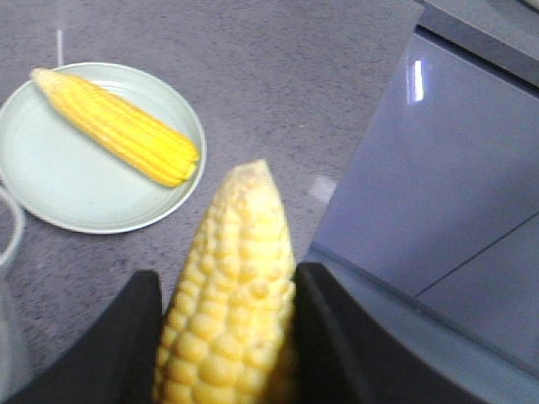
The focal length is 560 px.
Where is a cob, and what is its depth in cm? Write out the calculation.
Position in the image: (150, 145)
Edge pixels: (31, 74), (193, 172)
Size in the image = √((193 - 31)² + (172 - 74)²) = 189 px
Actual size ≈ 18.0 cm
Depth = focal length · actual size / size in the image = 560 · 18.0 / 189 = 53.3 cm
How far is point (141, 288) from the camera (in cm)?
10.3
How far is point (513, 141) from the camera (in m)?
0.943
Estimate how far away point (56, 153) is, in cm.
52.2
